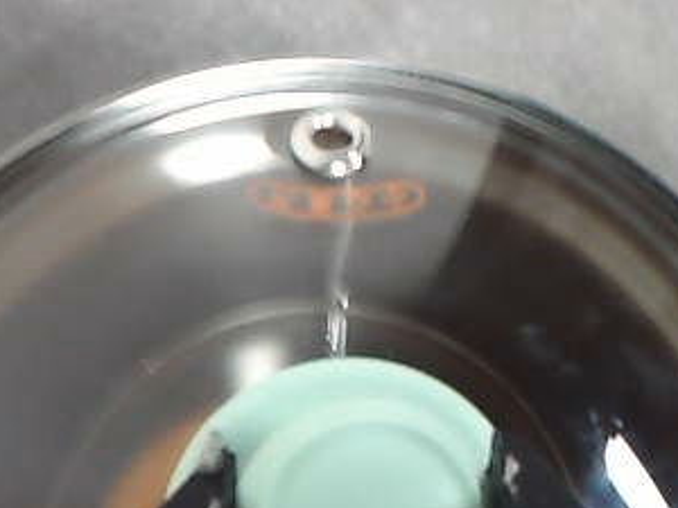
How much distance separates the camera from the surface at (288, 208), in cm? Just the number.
17.7
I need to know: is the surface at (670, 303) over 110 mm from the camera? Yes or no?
yes
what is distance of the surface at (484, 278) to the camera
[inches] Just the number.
7.0
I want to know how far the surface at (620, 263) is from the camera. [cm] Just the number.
17.4
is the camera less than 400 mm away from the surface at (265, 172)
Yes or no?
yes
